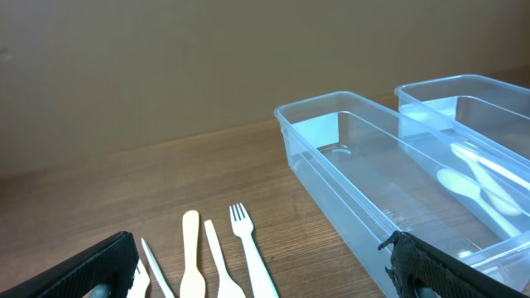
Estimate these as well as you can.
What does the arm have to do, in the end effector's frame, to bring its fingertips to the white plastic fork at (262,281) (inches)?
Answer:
0.1 to the left, 6.7 down, 4.6 forward
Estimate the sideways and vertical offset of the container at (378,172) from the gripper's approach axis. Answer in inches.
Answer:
6.7 to the right, 5.3 down
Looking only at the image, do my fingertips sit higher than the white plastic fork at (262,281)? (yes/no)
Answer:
Yes
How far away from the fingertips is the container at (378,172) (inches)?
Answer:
13.8
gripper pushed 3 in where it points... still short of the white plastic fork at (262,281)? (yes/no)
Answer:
Yes
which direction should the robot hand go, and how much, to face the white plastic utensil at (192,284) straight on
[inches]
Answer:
3.0 to the left, 7.1 down
